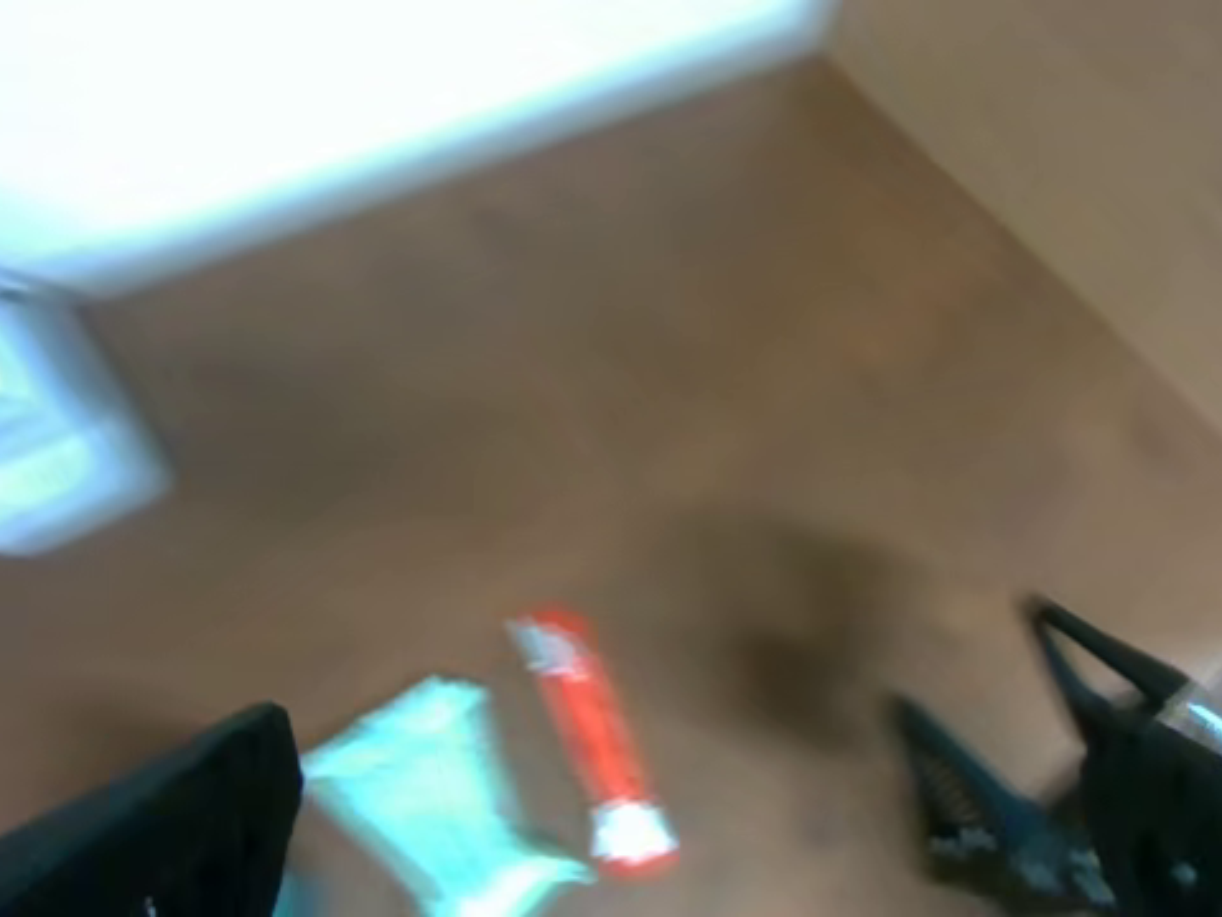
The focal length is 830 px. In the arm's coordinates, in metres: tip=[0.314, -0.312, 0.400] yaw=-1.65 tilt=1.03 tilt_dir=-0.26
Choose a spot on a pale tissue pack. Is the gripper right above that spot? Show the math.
Pale tissue pack: pixel (406, 775)
Where the gripper would land: (460, 911)
Error right in the image ≈ -0.038 m
Error up in the image ≈ 0.061 m
Image right, in the arm's axes = (cos(yaw), sin(yaw)) = (cos(-1.65), sin(-1.65)) = (-0.079, -0.997)
Image up, in the arm's axes = (-sin(yaw), cos(yaw)) = (0.997, -0.079)
Move = error right * image right + error up * image up = -0.038 * (-0.079, -0.997) + 0.061 * (0.997, -0.079) = (0.064, 0.033) m
New position = tip + move = (0.314, -0.312) + (0.064, 0.033) = (0.378, -0.279) m
Distance to move = sqrt(0.064^2 + 0.033^2) = 0.072 m
Lined up (within 0.02 m)? 0.072 >= 0.02, so no
